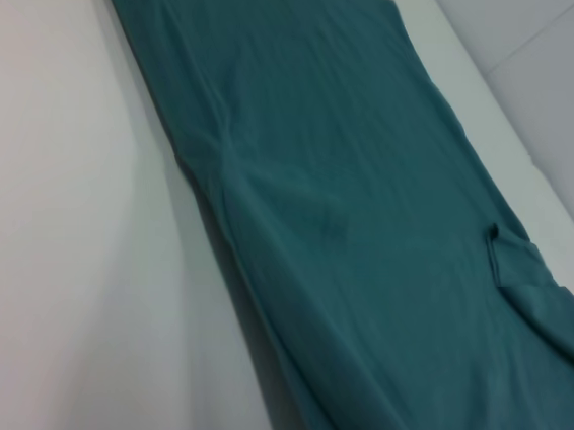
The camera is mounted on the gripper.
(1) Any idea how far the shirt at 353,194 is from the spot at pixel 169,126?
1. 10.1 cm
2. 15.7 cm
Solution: 2. 15.7 cm
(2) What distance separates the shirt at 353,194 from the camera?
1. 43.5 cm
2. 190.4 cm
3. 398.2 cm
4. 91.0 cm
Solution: 1. 43.5 cm
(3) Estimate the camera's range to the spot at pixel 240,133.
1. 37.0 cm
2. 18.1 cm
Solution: 1. 37.0 cm
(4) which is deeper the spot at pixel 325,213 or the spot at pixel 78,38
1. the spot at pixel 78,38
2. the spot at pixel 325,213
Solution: 2. the spot at pixel 325,213
